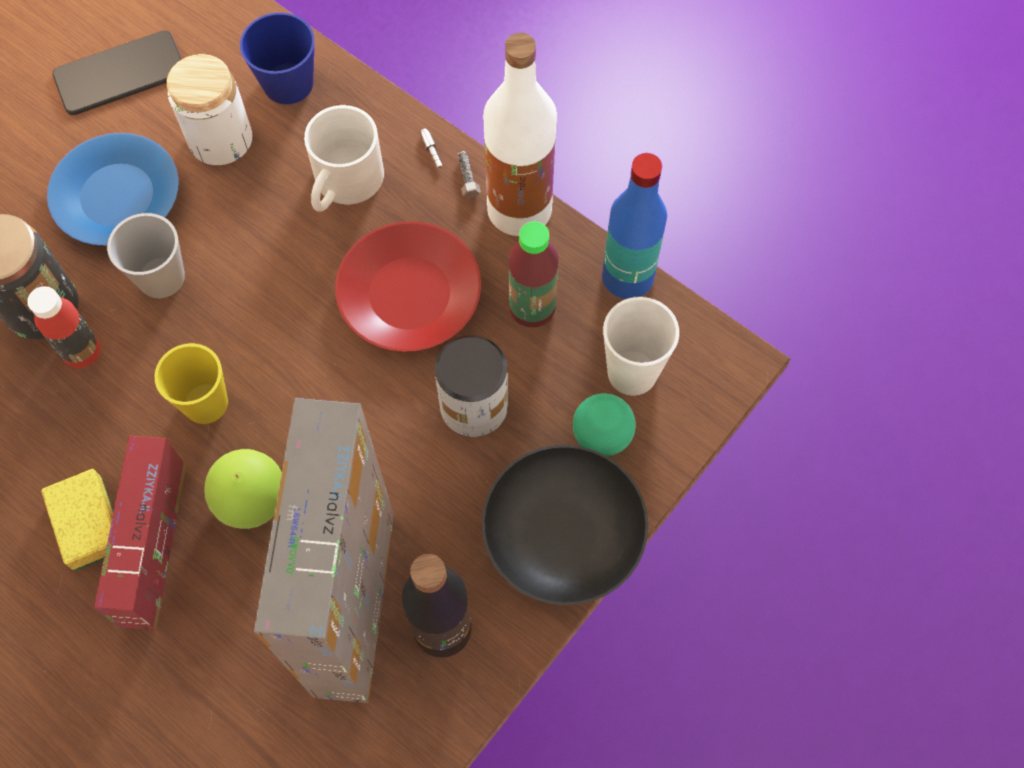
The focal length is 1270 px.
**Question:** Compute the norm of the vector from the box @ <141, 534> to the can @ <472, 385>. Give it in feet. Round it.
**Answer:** roughly 1 foot

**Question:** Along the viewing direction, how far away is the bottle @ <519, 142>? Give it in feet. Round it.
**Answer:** It's about 4 feet away.

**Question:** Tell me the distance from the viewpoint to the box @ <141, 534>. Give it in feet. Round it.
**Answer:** Looks like 4 feet.

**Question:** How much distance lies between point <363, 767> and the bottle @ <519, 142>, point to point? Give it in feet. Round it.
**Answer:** I'd say 2 feet.

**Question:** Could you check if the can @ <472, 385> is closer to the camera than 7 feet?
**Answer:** yes

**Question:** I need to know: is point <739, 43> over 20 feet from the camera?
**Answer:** no

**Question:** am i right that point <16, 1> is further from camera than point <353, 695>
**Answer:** yes

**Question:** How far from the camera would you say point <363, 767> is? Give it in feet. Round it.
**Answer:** I'd say 4 feet.

